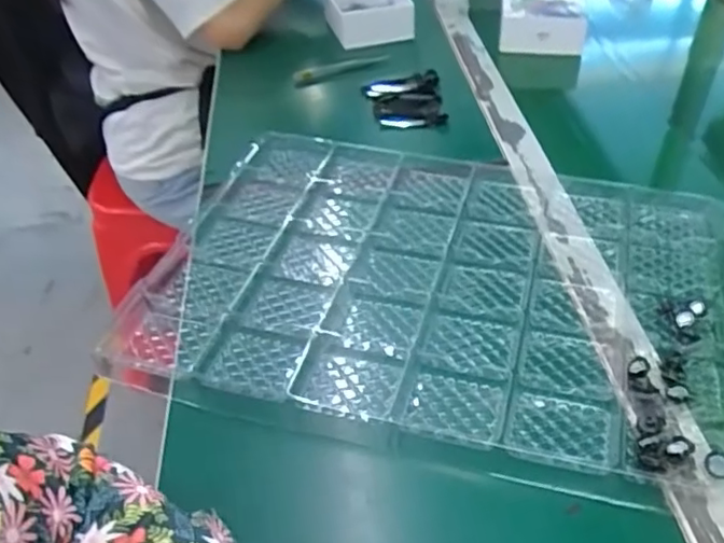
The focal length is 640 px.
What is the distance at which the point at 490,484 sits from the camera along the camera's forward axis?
0.376 m

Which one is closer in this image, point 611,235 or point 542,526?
point 542,526

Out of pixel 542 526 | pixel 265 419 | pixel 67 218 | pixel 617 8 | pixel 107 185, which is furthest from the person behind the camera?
pixel 67 218

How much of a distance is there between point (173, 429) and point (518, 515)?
232 mm

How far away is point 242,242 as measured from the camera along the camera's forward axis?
568 millimetres

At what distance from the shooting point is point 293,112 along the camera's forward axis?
2.806 feet

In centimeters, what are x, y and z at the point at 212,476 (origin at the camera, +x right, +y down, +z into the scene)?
(-9.6, 13.3, 41.4)

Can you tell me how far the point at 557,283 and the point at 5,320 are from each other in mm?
1897

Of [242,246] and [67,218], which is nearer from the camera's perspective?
[242,246]

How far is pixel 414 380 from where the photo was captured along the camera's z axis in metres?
0.439

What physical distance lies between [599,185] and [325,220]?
0.261 meters

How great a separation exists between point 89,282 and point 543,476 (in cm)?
181.0

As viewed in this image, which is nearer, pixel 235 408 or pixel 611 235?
pixel 235 408

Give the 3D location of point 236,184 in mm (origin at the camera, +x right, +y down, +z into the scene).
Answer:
(-119, -82, 628)

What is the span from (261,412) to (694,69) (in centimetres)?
109.9

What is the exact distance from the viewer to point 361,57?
87.9cm

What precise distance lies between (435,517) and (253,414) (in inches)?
5.55

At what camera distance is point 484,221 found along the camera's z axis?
57.4cm

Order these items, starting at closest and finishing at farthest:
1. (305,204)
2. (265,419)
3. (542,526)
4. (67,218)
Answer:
(542,526), (265,419), (305,204), (67,218)

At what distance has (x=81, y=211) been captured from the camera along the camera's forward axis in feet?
6.747

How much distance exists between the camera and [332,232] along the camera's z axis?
574 mm

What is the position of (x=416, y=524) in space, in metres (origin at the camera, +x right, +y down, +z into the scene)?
(0.032, 0.147, 0.363)

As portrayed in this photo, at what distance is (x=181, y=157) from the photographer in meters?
1.093
